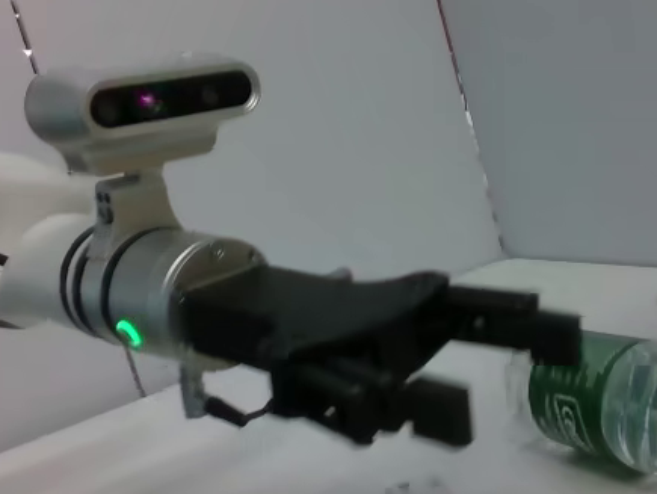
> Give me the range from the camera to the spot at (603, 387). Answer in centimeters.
About 41.4 centimeters.
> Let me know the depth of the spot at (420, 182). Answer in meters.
Somewhere near 0.959 meters.
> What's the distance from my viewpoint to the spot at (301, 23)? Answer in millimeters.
About 905 millimeters from the camera.
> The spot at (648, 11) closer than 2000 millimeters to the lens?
Yep.
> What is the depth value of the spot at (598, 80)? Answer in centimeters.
The camera is 77.2 centimeters from the spot at (598, 80).
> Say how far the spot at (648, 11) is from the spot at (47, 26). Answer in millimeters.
Just about 511 millimeters.
